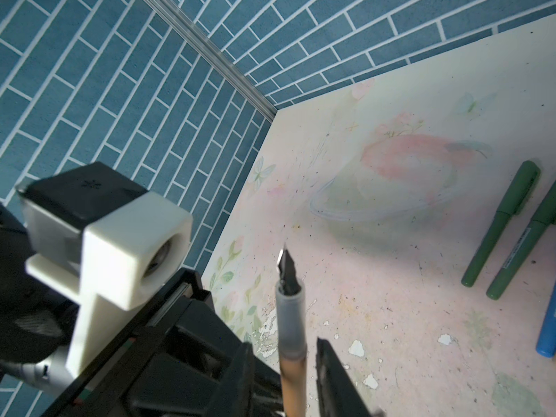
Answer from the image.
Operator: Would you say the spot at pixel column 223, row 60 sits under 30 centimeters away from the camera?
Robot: no
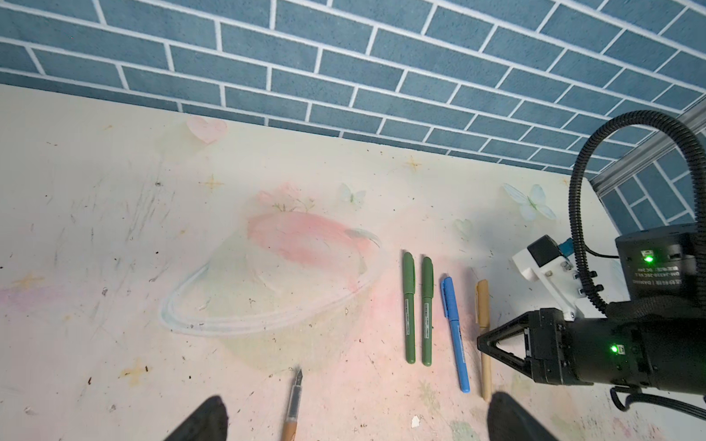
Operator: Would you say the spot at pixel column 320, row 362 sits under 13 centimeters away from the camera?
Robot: no
